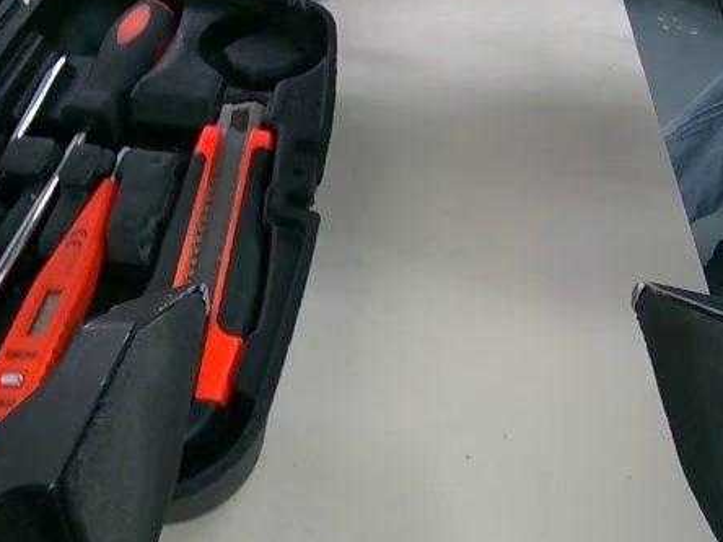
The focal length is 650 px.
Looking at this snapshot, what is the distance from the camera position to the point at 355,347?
216mm

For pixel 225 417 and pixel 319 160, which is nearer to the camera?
pixel 225 417

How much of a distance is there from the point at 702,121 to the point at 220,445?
89.3 centimetres

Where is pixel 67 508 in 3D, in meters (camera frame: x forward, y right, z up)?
(0.059, -0.027, -0.022)

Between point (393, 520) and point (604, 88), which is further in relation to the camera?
point (604, 88)

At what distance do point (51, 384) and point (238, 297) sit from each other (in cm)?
13.5

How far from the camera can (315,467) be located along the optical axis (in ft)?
0.617

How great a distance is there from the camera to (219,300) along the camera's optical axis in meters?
0.202

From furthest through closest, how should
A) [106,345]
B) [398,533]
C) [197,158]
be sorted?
[197,158] > [398,533] > [106,345]

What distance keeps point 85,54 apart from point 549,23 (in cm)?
23.3

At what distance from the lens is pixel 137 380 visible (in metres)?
0.073

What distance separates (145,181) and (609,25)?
26.2 centimetres

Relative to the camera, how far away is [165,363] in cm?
8.3

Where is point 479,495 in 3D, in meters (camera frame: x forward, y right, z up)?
(0.183, 0.034, -0.064)

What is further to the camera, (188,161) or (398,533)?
(188,161)

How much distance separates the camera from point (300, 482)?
7.29 inches

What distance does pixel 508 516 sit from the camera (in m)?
0.179

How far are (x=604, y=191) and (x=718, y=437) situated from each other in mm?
199

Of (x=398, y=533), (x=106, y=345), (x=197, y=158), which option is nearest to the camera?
(x=106, y=345)

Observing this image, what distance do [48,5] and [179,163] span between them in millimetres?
116

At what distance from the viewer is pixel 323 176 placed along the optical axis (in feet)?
0.879

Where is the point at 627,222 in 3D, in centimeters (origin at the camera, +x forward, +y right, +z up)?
(25.2, 10.5, 1.9)

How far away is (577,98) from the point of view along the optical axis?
0.990 ft
